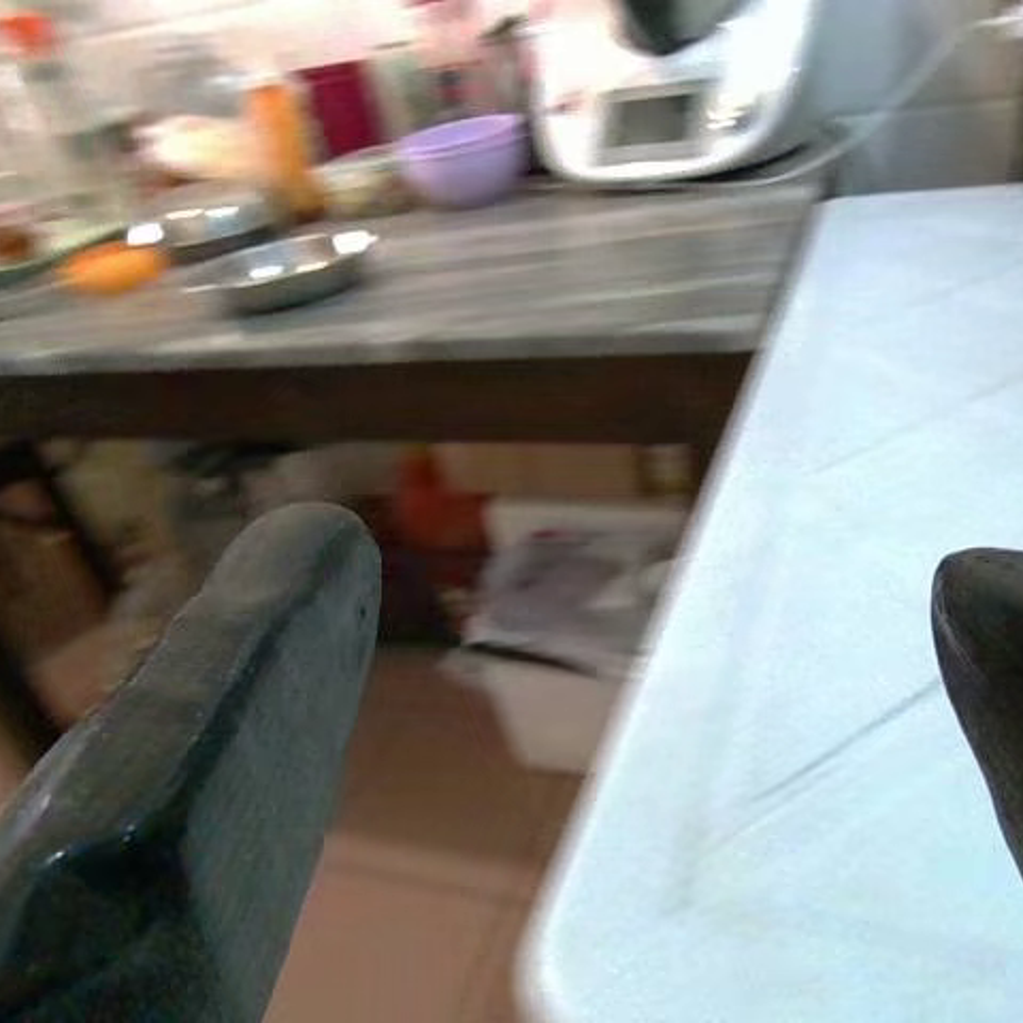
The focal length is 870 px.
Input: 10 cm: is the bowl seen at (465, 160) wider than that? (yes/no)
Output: Yes.
